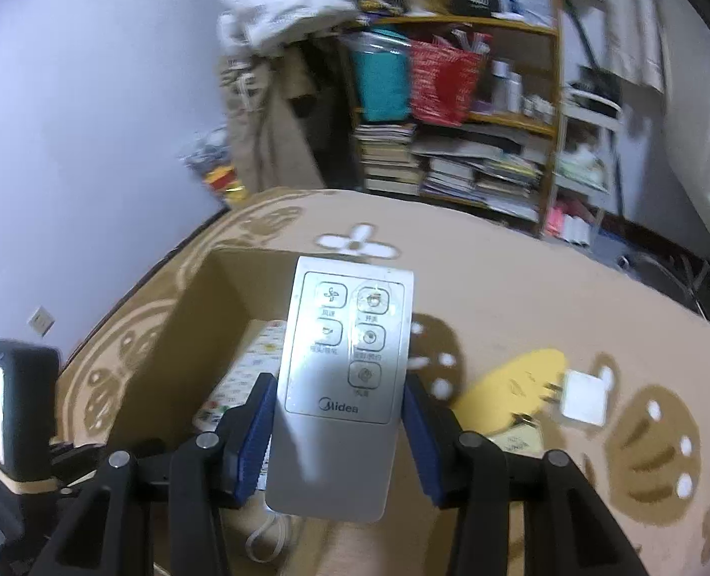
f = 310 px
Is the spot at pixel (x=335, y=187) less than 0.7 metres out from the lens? no
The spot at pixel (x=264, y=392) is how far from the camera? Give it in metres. about 0.099 metres
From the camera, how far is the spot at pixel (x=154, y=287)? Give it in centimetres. about 43.4 centimetres
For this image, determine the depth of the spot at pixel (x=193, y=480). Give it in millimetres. about 54 millimetres
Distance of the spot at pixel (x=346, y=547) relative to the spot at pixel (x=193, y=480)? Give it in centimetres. about 20.1 centimetres
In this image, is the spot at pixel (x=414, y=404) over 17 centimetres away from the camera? no
